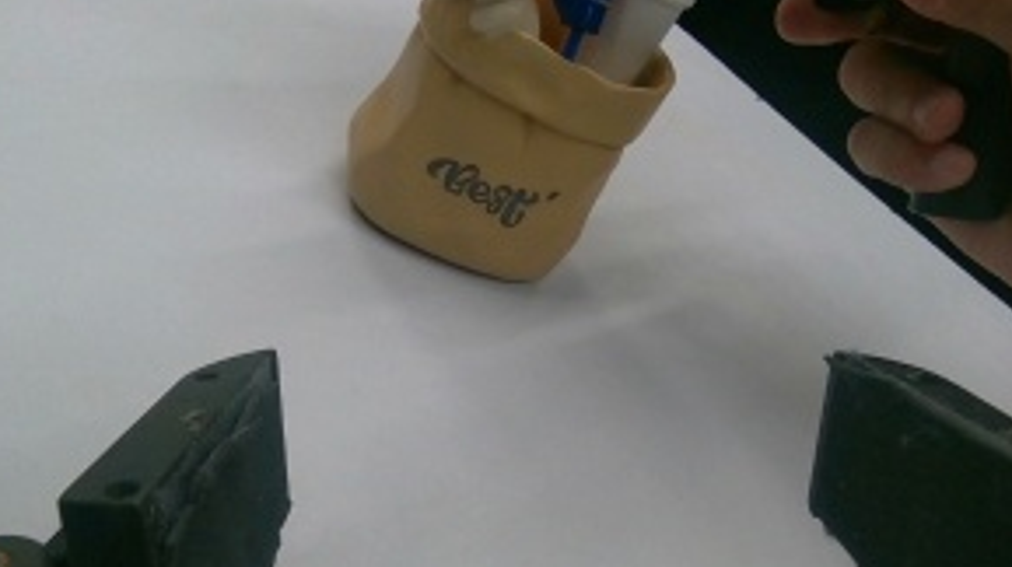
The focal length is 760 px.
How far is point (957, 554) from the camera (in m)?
0.077
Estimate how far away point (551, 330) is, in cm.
25.4
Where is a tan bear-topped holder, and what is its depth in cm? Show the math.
Location: (491, 131)
Endpoints: (396, 66), (600, 189)
Size in pixels = √((600 - 396)² + (189 - 66)²) = 238 px
Physical size ≈ 7.1 cm
Distance = focal length × physical size / size in pixels = 760 × 7.1 / 238 = 22.7 cm
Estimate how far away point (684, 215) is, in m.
0.356
